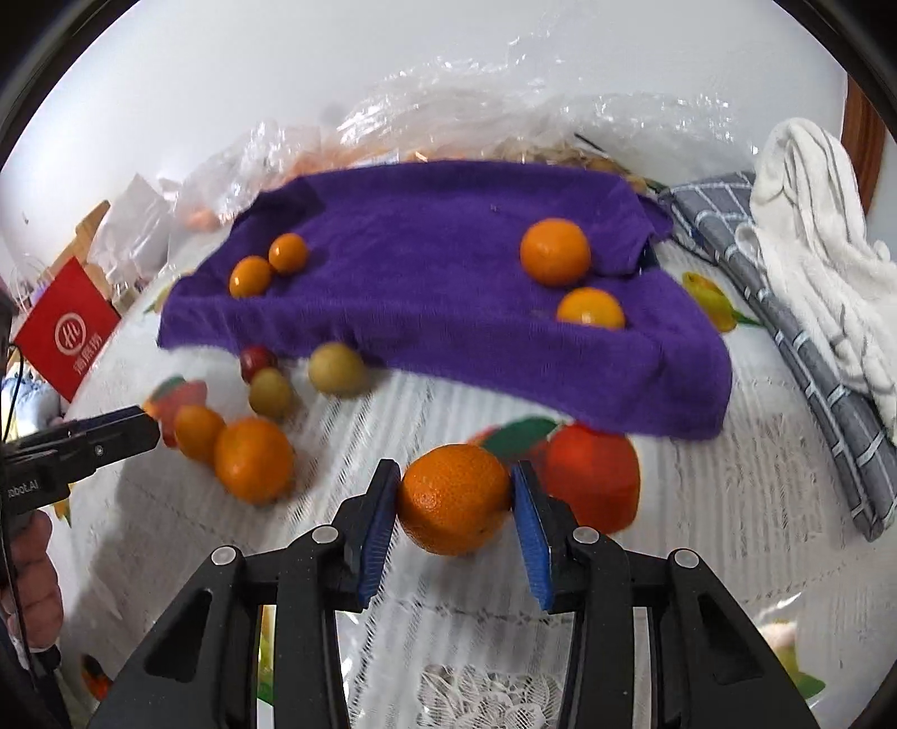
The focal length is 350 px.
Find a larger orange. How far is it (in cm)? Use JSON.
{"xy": [453, 504], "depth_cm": 9.8}
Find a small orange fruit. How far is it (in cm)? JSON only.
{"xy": [555, 254], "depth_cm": 17.6}
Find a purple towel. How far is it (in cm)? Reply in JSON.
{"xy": [415, 277], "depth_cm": 21.4}
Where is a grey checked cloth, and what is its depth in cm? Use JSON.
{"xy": [708, 211], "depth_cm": 20.0}
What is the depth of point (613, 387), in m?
0.135
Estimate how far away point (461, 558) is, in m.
0.121
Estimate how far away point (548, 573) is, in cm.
6.9
